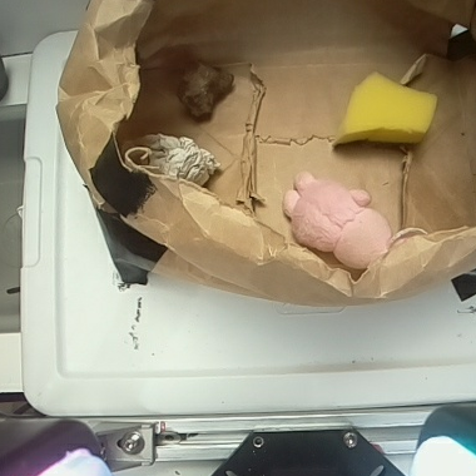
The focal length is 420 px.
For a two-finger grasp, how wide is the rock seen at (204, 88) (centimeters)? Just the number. 3.0
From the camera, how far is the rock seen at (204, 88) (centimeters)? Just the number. 27.3
